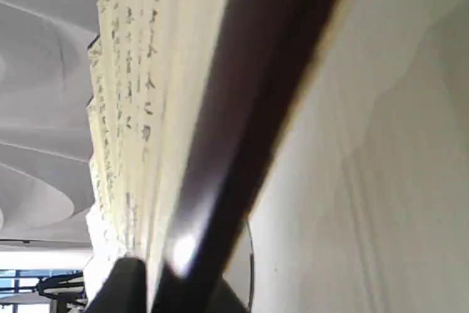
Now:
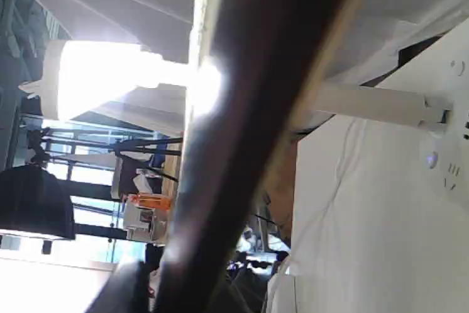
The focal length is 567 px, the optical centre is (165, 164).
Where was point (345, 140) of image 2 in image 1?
hidden
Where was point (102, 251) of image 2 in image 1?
out of view
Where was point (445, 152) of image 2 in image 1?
hidden
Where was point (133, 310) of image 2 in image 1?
on the gripper
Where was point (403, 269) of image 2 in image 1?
out of view
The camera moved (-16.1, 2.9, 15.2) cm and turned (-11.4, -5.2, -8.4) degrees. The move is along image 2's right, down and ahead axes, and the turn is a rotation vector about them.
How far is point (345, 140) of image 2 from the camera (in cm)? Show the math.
In image 1: hidden, so can't triangulate
Estimated depth: about 83.4 cm
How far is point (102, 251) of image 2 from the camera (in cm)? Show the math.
In image 1: out of view, so can't triangulate
Estimated depth: about 471.9 cm
